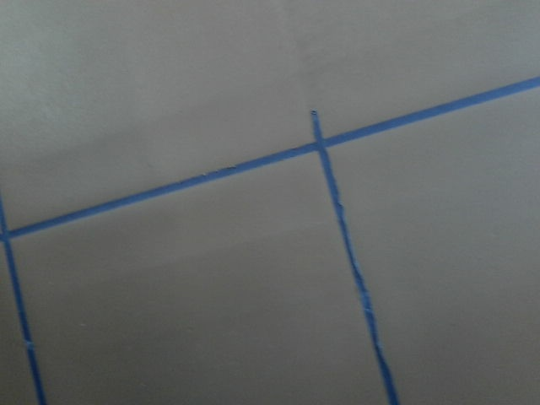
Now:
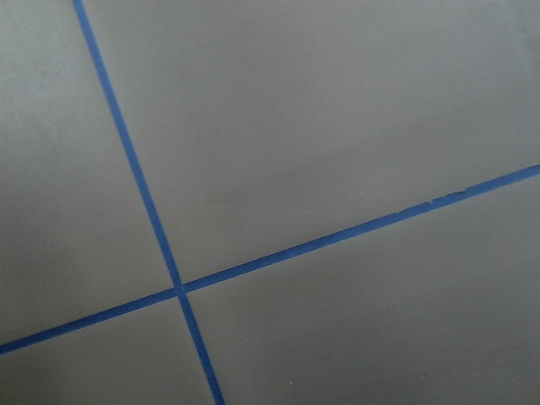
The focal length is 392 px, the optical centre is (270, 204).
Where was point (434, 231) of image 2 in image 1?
[207, 200]
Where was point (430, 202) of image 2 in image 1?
[206, 174]
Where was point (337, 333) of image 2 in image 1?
[121, 284]
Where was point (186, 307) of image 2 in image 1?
[8, 251]
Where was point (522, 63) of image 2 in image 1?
[290, 58]
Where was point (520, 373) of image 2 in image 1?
[271, 334]
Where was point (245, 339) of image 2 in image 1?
[50, 283]
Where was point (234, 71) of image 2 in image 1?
[62, 58]
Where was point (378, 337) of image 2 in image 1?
[154, 291]
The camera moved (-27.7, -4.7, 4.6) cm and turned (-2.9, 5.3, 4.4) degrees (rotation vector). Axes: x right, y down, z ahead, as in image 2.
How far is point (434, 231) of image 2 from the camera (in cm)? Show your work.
Same point in image 1: (207, 200)
Lens distortion: small
With the camera's turn undone = (207, 200) rotated by (2.9, -5.3, -4.4) degrees = (168, 186)
Shift in x = 168 - 434 = -266 px
Pixels from centre = 168 - 270 = -102 px
Depth = (focal length · move right - pixels from centre · move ahead) / shift = (392 · (-27.7) - (-102) · 4.6) / (-266) = (-10858.4 - (-469.2)) / (-266) = -10389.2 / (-266) = 39.1 cm
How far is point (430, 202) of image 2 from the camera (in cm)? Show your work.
Same point in image 1: (206, 174)
Lens distortion: small
With the camera's turn undone = (206, 174) rotated by (2.9, -5.3, -4.4) degrees = (165, 160)
Shift in x = 165 - 430 = -265 px
Pixels from centre = 165 - 270 = -105 px
Depth = (focal length · move right - pixels from centre · move ahead) / shift = (392 · (-27.7) - (-105) · 4.6) / (-265) = (-10858.4 - (-483)) / (-265) = -10375.4 / (-265) = 39.2 cm
